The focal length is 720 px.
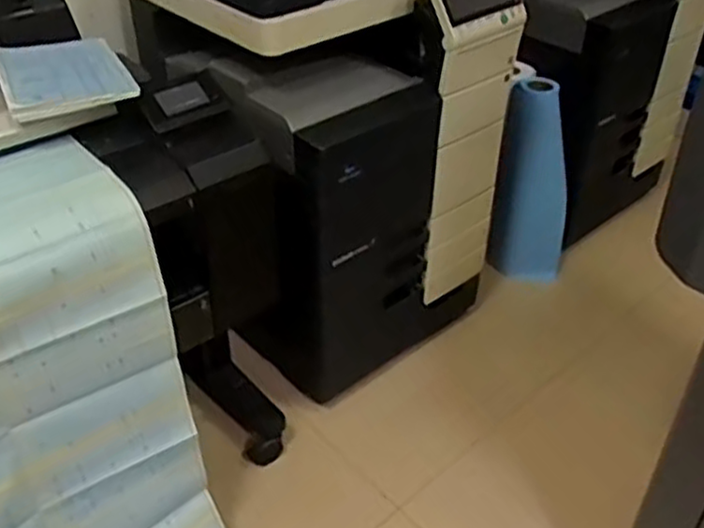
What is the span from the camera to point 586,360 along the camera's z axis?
215.3 centimetres

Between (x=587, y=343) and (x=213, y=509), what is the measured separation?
1.206 metres

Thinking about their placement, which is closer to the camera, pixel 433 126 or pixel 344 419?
pixel 433 126

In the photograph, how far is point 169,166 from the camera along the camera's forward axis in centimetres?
127.8

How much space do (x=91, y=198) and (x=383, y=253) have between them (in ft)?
2.771

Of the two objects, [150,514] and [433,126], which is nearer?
[150,514]

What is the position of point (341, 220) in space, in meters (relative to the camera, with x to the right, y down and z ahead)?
(-0.025, -0.102, 1.661)

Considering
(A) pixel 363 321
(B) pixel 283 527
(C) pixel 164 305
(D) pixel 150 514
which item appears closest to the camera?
(C) pixel 164 305

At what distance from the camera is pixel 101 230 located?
3.768 feet

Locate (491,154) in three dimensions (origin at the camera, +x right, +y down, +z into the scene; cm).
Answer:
(38.2, -30.3, 196.6)

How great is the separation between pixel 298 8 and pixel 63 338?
88.2 cm

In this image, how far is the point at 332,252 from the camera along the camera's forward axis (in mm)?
1726

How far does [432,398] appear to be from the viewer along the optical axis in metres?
2.145

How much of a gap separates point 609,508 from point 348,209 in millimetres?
1053

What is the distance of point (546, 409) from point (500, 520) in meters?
0.474

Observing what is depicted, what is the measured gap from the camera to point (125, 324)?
4.061 feet

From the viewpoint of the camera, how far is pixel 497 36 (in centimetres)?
172.0

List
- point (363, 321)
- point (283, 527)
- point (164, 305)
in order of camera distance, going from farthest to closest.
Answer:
point (363, 321) > point (283, 527) > point (164, 305)

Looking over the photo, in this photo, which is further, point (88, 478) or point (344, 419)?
point (344, 419)

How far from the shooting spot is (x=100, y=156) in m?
1.289

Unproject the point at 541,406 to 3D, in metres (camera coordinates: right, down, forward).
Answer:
(0.540, 0.404, 2.082)

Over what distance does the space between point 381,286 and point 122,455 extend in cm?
78.3

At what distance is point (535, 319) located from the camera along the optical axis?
91.34 inches
